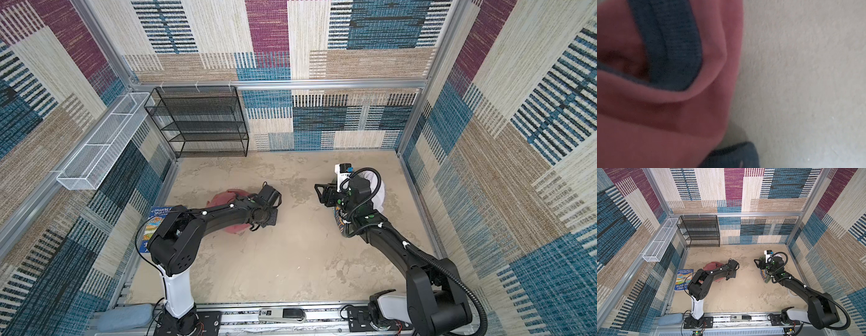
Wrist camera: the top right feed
From the lens, the spot at (736, 144) is about 101 mm away.
The distance from the camera to the spot at (749, 19) is 98 mm.
Judging by eye, the spot at (865, 125) is 98 mm from the camera.
